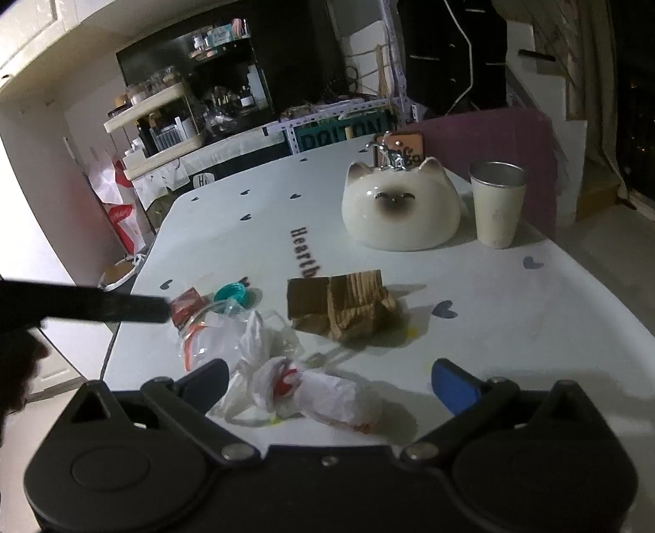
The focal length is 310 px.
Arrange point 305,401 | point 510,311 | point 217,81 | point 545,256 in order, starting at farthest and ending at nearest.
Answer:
point 217,81 → point 545,256 → point 510,311 → point 305,401

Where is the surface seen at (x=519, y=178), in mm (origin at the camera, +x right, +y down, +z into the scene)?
(248, -118, 342)

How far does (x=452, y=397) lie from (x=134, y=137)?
4.428 feet

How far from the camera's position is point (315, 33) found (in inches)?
44.04

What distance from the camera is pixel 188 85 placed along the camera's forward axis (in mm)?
911

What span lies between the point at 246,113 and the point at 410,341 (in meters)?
0.962

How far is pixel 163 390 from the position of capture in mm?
78

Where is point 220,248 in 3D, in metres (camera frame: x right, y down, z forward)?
(-0.198, -0.034, 0.561)

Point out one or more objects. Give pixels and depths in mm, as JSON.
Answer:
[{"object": "cat dish", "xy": [400, 208], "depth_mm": 392}]

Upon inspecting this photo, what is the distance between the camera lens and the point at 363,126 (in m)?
1.011

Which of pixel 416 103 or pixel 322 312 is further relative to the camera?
pixel 416 103

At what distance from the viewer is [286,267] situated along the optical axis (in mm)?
463

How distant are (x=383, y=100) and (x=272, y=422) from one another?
102.1 centimetres

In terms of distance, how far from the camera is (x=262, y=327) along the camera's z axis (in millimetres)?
288

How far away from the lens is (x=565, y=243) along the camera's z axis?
134.6 centimetres

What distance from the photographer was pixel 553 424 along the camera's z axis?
0.053 m

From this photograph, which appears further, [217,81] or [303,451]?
[217,81]
